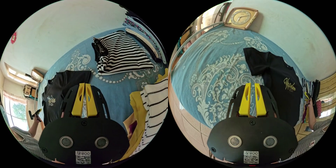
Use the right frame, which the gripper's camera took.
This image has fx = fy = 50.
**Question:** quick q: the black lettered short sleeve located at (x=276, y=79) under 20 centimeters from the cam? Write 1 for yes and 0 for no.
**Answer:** 0

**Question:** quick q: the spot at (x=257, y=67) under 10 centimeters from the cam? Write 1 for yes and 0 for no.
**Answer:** 0

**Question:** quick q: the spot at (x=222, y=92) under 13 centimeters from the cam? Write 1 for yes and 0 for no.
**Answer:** 0

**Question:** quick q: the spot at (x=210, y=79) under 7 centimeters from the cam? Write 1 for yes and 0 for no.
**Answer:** 0

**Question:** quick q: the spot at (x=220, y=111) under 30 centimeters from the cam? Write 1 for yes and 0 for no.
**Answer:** 1

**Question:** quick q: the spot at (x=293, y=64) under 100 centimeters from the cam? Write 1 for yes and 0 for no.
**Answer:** 1

